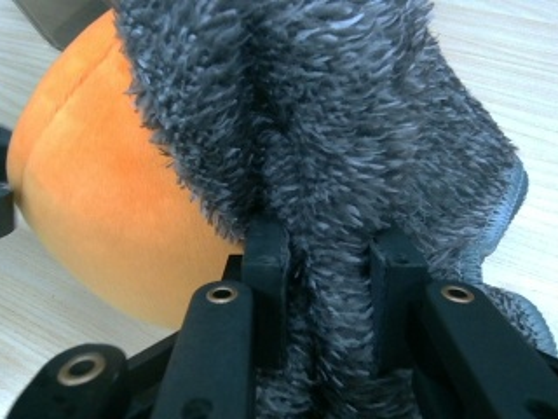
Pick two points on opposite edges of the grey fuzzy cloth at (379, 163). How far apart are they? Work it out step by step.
True size ≈ 7.6 cm
Edges: (216, 228), (491, 120)
Apparent size = √((491 − 216)² + (228 − 120)²) = 295 px
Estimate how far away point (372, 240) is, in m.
0.08
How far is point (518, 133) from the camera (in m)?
0.23
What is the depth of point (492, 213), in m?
0.10
